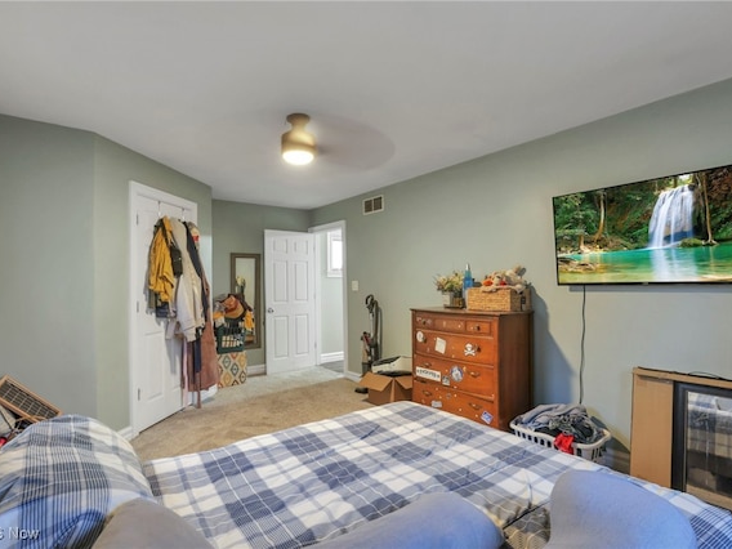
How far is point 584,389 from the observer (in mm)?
2770

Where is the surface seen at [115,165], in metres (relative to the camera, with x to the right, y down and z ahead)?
(-2.00, -0.87, 3.18)

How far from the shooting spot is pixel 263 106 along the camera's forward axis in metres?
2.50

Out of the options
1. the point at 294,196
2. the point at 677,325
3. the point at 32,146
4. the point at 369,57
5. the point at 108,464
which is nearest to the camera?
the point at 108,464

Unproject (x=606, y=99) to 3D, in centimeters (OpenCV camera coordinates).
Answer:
(152, -110, 239)

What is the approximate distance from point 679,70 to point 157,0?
2573 millimetres

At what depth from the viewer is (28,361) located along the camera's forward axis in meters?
2.73

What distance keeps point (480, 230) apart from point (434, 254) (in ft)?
1.99

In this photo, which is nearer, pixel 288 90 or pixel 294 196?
pixel 288 90

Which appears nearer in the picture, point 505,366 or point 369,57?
point 369,57

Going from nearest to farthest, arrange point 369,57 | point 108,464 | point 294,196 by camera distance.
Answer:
point 108,464
point 369,57
point 294,196

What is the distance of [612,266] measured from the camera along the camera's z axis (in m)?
2.54

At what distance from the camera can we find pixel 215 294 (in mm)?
5287

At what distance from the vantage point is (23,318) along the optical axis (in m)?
2.71

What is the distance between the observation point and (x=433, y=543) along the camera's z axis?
85 cm

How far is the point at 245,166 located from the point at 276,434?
279 cm

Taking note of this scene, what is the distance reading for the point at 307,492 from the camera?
129cm

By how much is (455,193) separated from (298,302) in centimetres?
307

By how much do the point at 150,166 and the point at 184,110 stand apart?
4.26 ft

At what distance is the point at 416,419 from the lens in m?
1.98

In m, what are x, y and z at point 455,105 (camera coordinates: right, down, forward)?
(0.58, -1.09, 2.48)

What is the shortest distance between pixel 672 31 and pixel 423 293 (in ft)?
9.42
